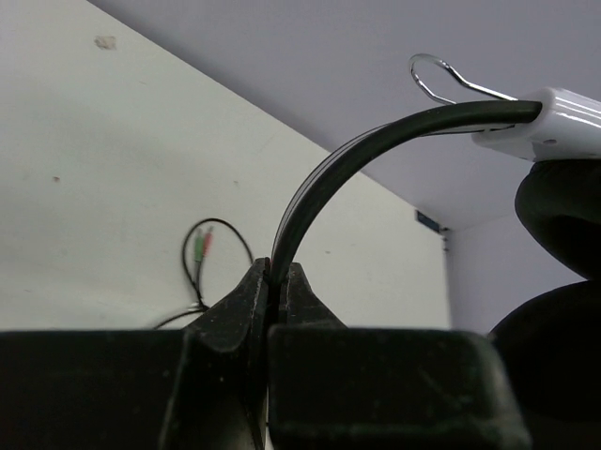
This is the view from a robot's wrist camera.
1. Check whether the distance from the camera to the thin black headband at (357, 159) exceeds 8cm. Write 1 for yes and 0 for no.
1
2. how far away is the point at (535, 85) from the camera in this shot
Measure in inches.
That's 22.4in.
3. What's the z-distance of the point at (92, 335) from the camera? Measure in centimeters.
Around 3.5cm.
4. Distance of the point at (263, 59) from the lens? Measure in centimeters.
Approximately 57.9cm.
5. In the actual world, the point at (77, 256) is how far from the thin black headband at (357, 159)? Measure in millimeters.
Close to 398mm.
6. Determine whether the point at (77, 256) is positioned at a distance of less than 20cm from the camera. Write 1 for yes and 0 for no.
0
